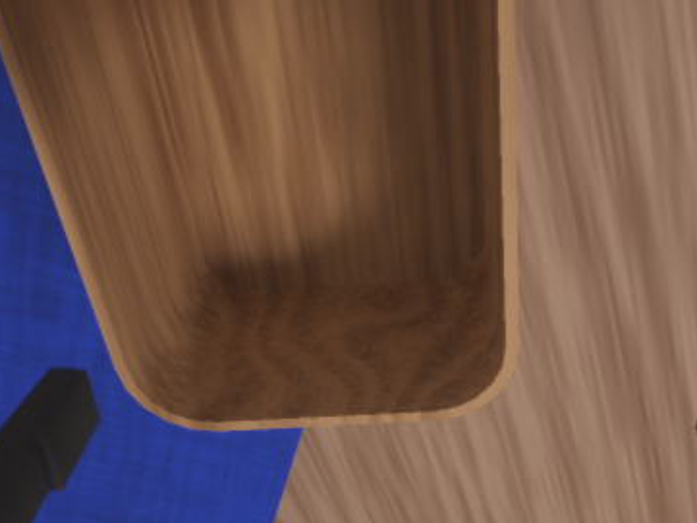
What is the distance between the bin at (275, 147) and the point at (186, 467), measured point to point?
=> 6.3 inches
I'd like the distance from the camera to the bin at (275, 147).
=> 9.2 inches
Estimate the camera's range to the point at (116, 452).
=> 12.3 inches
